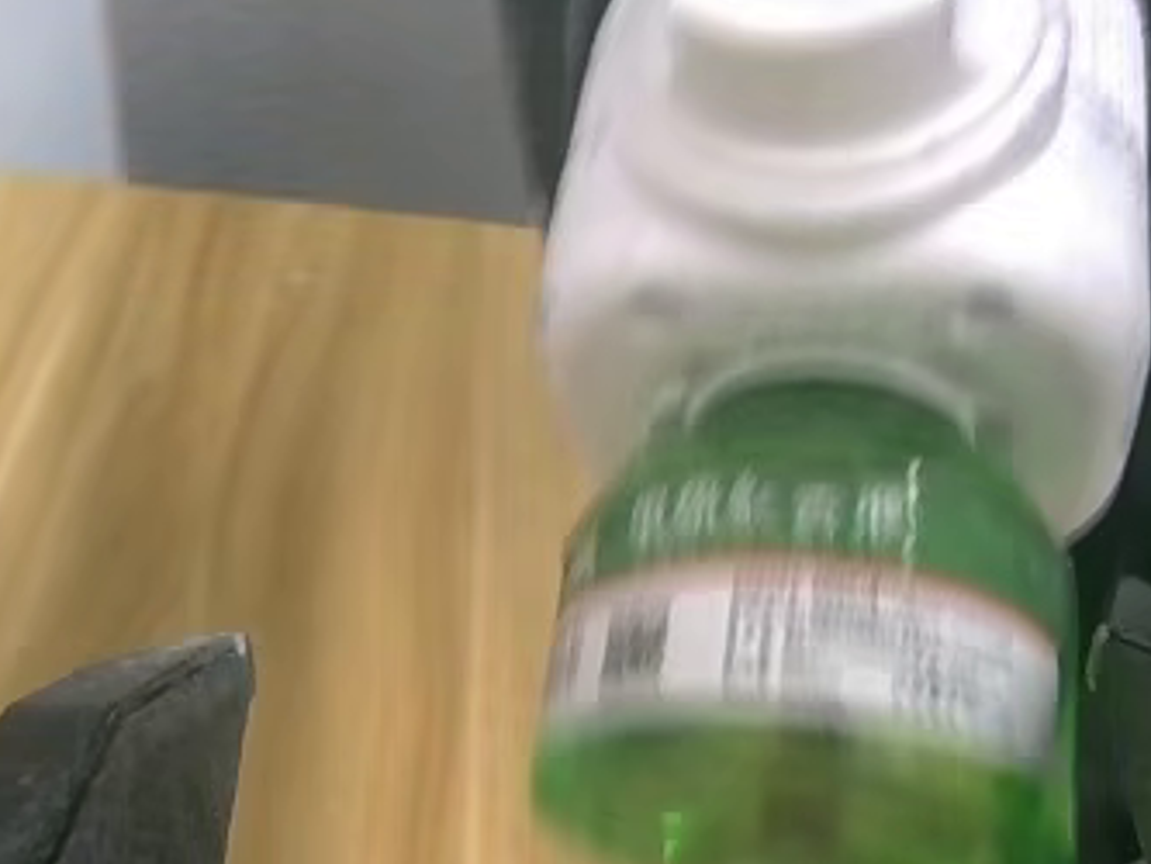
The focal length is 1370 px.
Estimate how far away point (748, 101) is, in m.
0.10
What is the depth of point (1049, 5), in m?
0.11
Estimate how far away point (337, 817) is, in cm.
32.9
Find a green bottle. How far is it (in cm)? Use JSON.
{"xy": [813, 675], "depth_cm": 9.0}
